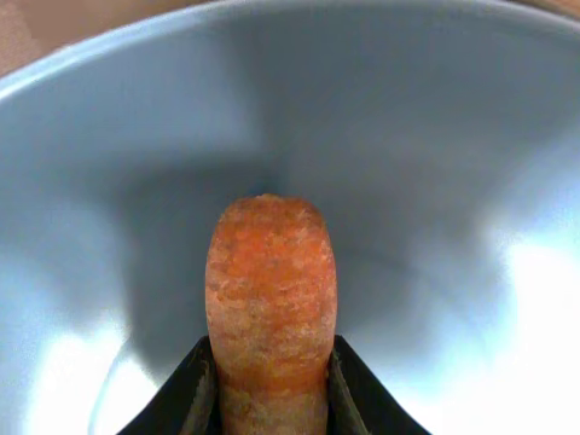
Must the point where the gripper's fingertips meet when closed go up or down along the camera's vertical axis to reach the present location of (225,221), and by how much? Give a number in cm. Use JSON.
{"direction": "up", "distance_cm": 3.3}

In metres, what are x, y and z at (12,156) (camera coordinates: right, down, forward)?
(-0.061, -0.013, 0.082)

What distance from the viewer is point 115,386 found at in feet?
0.309

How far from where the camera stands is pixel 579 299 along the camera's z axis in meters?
0.105

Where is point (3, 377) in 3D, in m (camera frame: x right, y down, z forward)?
(-0.068, 0.038, 0.088)

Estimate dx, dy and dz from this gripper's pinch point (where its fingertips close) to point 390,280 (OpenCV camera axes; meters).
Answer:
(0.033, -0.017, 0.009)

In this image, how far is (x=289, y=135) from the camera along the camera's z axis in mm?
92

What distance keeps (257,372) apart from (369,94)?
64 millimetres

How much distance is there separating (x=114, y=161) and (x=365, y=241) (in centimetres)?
6.3

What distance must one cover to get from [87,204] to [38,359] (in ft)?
0.129

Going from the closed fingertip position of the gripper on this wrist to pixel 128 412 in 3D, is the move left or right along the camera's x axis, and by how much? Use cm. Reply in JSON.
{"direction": "left", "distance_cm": 3.4}

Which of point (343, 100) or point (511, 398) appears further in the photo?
point (511, 398)

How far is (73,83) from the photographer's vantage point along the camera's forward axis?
0.266ft

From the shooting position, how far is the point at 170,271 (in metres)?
0.094

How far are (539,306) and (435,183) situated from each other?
46 mm

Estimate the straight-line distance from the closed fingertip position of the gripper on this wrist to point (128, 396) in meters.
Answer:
0.035

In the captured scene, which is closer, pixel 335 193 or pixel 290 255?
pixel 290 255

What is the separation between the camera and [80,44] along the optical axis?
0.082m

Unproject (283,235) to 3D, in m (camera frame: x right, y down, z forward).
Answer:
(-0.001, 0.003, 0.077)

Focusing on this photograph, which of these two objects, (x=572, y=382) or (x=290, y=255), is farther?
(x=572, y=382)

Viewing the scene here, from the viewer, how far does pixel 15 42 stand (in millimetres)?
84

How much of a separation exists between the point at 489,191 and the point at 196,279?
75 millimetres

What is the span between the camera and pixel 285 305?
7.4 centimetres

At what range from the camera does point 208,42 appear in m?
0.083

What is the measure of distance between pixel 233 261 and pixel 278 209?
0.015m
